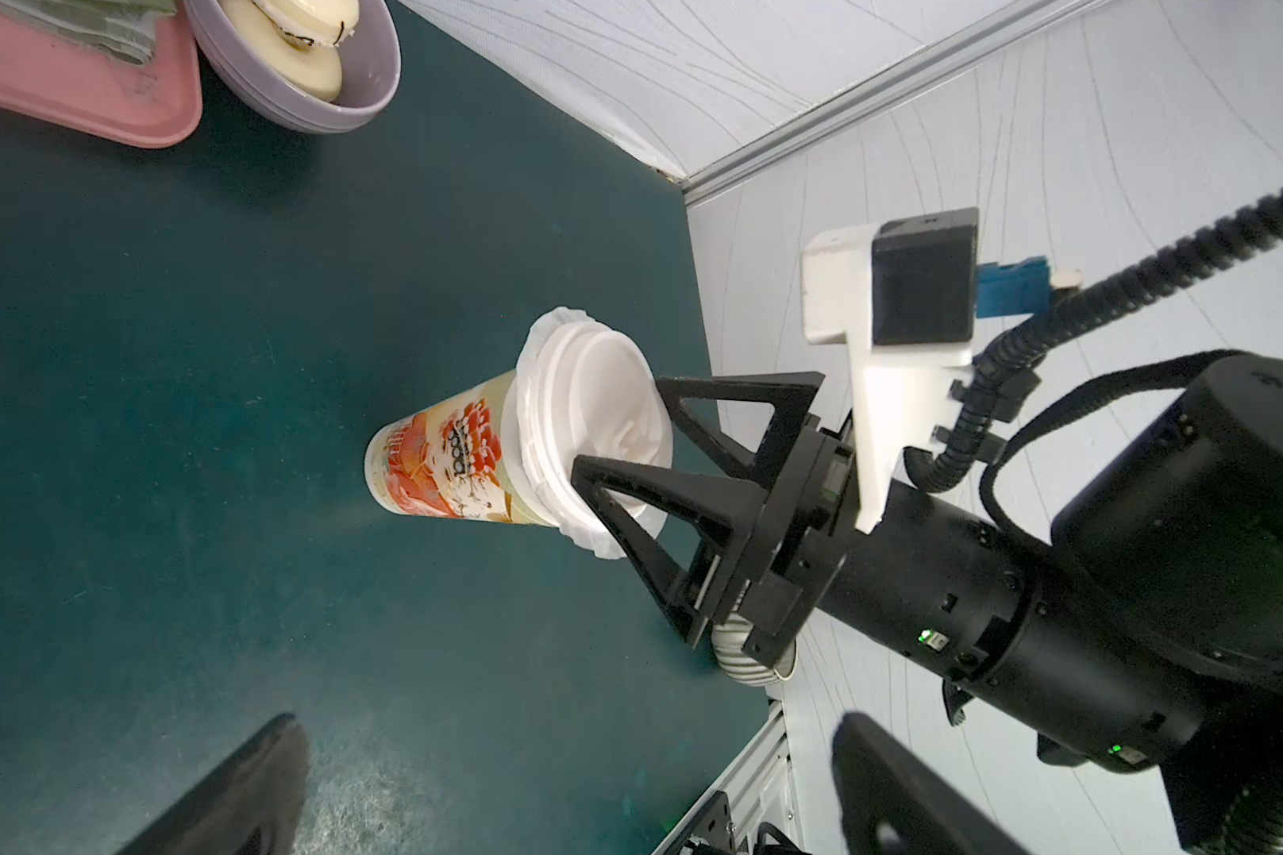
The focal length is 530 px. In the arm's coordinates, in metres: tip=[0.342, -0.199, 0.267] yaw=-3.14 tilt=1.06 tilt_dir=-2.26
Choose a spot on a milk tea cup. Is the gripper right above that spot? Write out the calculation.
Milk tea cup: pixel (452, 459)
Spot straight below the gripper: (175, 664)
Gap right in the image ≈ 0.078 m
Gap up in the image ≈ 0.093 m
Image right, in the arm's axes = (cos(yaw), sin(yaw)) = (cos(-3.14), sin(-3.14)) = (-1.000, -0.002)
Image up, in the arm's axes = (-sin(yaw), cos(yaw)) = (0.002, -1.000)
Move = gap right * image right + gap up * image up = 0.078 * (-1.000, -0.002) + 0.093 * (0.002, -1.000) = (-0.078, -0.093) m
Target = tip + move = (0.342, -0.199) + (-0.078, -0.093) = (0.264, -0.292) m
Distance to move = sqrt((-0.078)^2 + (-0.093)^2) = 0.121 m
Lined up (within 0.02 m)? 0.121 >= 0.02, so no
